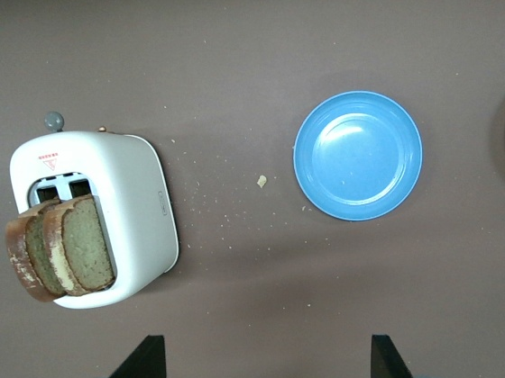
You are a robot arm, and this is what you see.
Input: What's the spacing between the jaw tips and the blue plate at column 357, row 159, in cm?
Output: 43.1 centimeters
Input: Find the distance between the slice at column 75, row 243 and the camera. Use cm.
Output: 37.6 centimeters
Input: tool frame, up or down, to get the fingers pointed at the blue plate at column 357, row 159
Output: up
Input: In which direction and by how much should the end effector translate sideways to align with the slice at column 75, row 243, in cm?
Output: left by 22.5 centimeters
